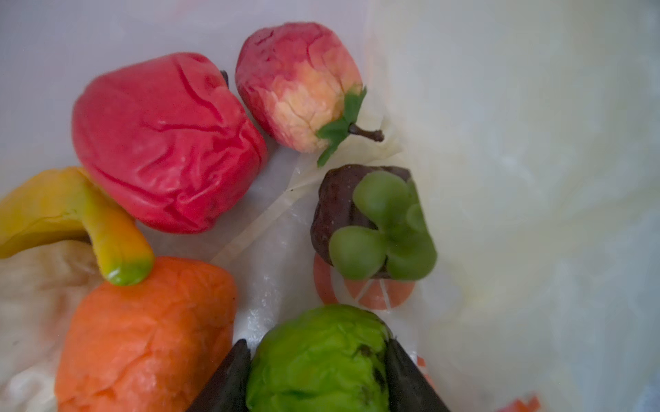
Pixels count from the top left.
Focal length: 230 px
Would you agree or disagree with calling it a mistake to say the banana is right of the gripper from the camera's view?
agree
If a robot cleared objects in order of distance from the camera, farthest first, would the green kiwi-like ball be cleared before the banana?
no
To focus on the green kiwi-like ball instead of the banana, should a photographer set the lens farther or nearer?
nearer
Cropping in from just one edge, from which edge, top or bottom, would the green kiwi-like ball survive longer than the dark mangosteen?
top
Someone sees this photo reflected in a mirror. Which half, left or right, should they look at to find the banana?
right
